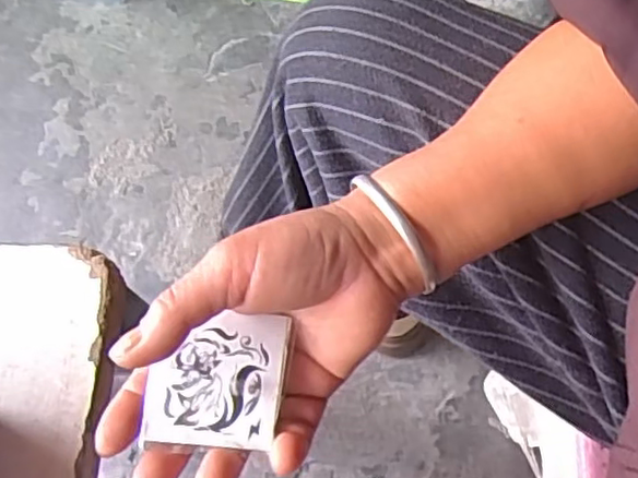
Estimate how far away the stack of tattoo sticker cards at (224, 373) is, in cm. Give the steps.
Edge pixels: (145, 383), (284, 383)
Real span ≈ 6.0 cm
Span in pixels = 284 − 145 = 139 px
Focal length ≈ 690 px
Distance = focal length × real span ÷ span in pixels = 690 × 6.0 ÷ 139 = 29.8 cm
